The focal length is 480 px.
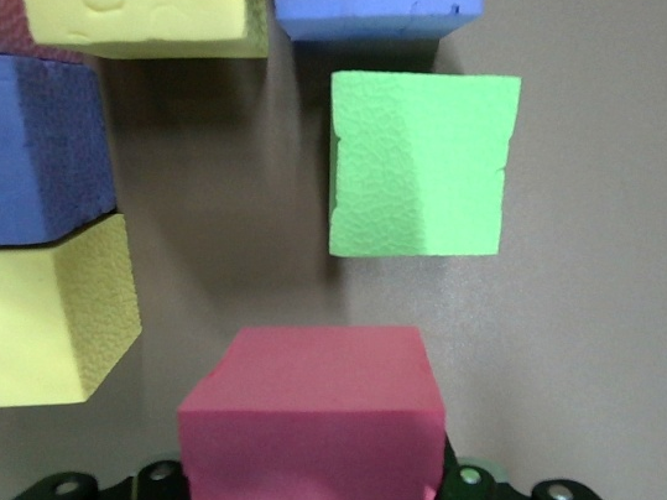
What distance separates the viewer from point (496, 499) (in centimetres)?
10.6

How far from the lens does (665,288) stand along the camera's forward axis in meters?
0.235

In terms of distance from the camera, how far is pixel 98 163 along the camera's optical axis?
0.661 feet

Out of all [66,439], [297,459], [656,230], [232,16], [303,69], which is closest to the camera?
[297,459]

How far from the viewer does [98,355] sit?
190 millimetres

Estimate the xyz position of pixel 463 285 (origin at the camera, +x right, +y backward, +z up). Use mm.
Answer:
(64, -233, -17)

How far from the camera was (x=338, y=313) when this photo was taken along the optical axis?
237mm

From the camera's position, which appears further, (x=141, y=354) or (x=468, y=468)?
(x=141, y=354)

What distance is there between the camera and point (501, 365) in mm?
247

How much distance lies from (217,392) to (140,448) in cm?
18.0

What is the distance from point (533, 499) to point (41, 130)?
179 mm

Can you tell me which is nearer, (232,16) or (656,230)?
(232,16)

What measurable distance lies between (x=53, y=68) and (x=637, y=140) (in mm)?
239

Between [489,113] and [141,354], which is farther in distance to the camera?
[141,354]

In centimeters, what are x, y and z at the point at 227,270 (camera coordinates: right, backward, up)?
(-5.0, -22.9, -1.0)

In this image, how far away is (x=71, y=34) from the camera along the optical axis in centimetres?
14.3

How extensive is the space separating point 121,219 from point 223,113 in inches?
2.61

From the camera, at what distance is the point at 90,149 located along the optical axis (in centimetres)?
19.6

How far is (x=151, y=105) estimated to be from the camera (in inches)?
8.14

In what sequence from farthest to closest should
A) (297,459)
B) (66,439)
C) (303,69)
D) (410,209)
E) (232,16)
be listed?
(66,439), (303,69), (410,209), (232,16), (297,459)

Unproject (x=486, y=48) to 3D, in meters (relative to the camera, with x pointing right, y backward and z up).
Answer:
(0.065, -0.200, 0.085)

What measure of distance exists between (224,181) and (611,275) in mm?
193

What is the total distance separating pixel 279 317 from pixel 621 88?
0.619 feet
